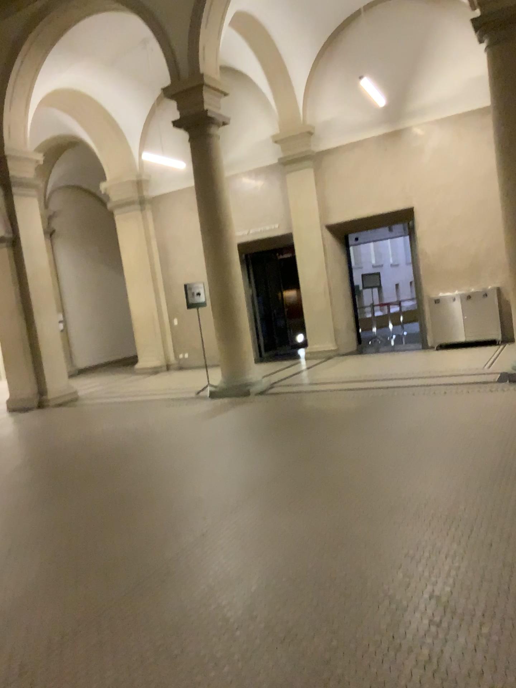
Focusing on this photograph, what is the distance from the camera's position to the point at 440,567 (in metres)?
2.78

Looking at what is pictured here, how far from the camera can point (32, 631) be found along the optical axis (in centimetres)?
270

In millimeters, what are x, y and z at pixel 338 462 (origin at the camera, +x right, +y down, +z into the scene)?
(652, 1002, 4582)

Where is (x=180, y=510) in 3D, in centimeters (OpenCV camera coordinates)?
(-53, 121, 399)

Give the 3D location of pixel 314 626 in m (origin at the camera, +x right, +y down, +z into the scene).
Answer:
(0.24, 1.22, 2.43)

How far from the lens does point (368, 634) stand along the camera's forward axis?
2324 millimetres

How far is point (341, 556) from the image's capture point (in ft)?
9.90

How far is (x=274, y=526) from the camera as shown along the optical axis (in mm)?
3508

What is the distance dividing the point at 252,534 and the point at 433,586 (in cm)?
116

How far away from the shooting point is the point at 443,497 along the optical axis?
11.8 feet

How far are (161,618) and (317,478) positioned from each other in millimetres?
1866

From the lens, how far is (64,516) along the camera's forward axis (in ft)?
13.9

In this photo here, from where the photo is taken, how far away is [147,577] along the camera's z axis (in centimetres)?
307

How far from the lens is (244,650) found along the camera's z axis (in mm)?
2336
